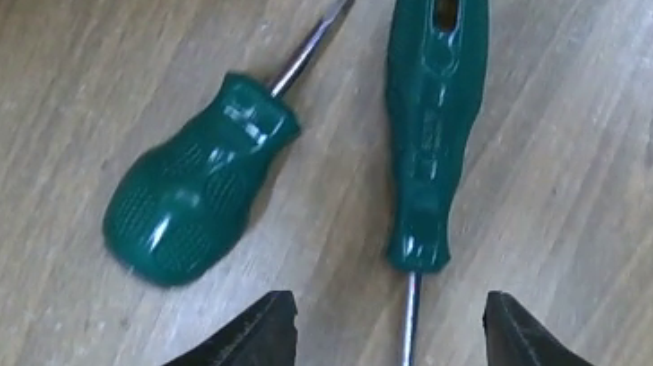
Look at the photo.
Scanning the picture left to right like English text, which would you reach first, the stubby screwdriver seen at (198, 185) or the long screwdriver seen at (431, 122)?
the stubby screwdriver

If the stubby screwdriver seen at (198, 185) were pushed straight away from the long screwdriver seen at (431, 122), which way would it move from the camera's view, right or left?
left

